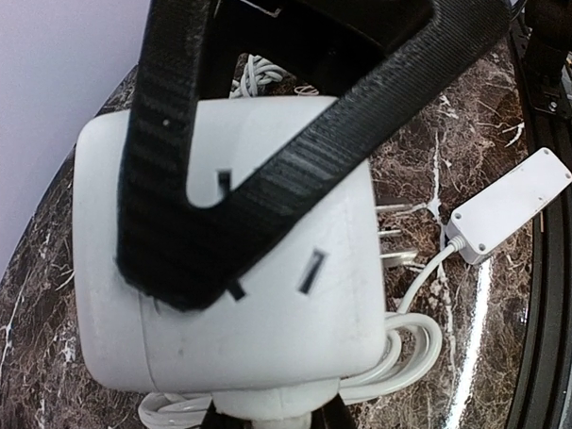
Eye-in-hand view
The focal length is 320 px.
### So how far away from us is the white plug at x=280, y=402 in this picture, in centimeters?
5.7 centimeters

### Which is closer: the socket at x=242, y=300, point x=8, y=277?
The socket at x=242, y=300

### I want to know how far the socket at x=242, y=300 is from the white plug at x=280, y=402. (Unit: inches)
1.0 inches

